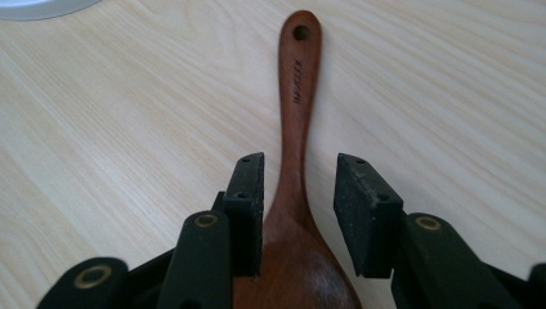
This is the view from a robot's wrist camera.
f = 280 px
* **depth reading for pixel column 334, row 268:** 13.0 cm
* **depth reading for pixel column 473, row 44:** 15.4 cm
* **depth reading for pixel column 196, row 119:** 16.0 cm
* **depth reading for pixel column 370, row 83:** 15.5 cm
